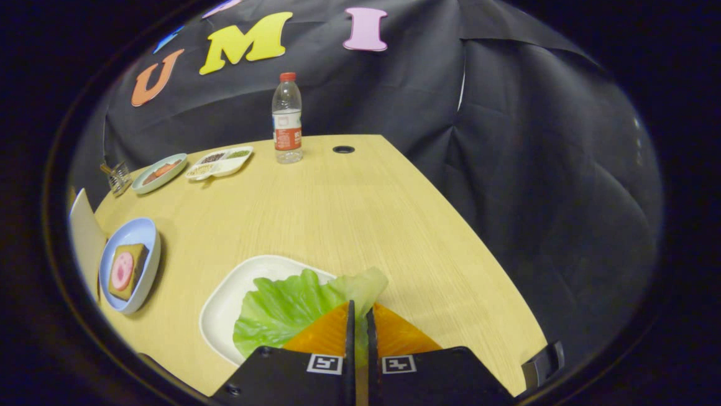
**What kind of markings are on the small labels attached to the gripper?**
They have black-and-white square marker patterns.

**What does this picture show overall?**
A gripper is at a leaf of lettuce over a white plate, on a table that also holds a plastic bottle and several dishes of food, with colourful letters on a black cloth behind.

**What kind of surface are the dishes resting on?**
They are on a light wooden table.

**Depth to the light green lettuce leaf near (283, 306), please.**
It's roughly 0.13 m from the lens.

